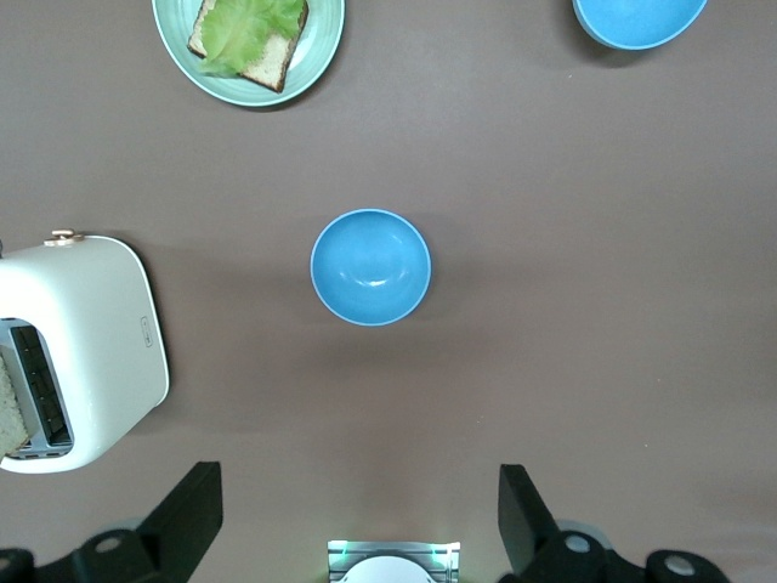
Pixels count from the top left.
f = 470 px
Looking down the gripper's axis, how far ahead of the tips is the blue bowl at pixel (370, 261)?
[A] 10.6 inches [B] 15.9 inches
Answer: [B]
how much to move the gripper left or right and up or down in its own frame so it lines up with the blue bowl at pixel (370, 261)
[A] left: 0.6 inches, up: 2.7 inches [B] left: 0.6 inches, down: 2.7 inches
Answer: [A]
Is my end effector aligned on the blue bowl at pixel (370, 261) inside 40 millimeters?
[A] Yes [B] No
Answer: [B]
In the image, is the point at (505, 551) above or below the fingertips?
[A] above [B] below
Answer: [B]
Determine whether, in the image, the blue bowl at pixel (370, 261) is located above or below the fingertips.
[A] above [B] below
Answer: [A]
